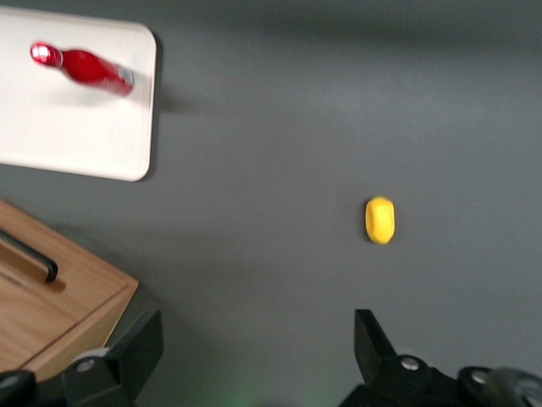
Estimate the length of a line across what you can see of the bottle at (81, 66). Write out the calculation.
Actual size ≈ 4.5 cm
Endpoints: (75, 81), (88, 52)
Apparent size = √((88 − 75)² + (81 − 52)²) = 32 px
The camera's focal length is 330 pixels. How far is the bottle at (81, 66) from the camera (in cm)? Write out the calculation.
Distance = focal length × actual size ÷ apparent size = 330 × 4.5 ÷ 32 = 46.4 cm
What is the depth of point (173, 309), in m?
0.651
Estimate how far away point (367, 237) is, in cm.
60.6
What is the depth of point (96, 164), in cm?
60.4
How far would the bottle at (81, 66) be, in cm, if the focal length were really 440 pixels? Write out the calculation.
Distance = focal length × actual size ÷ apparent size = 440 × 4.5 ÷ 32 = 61.9 cm
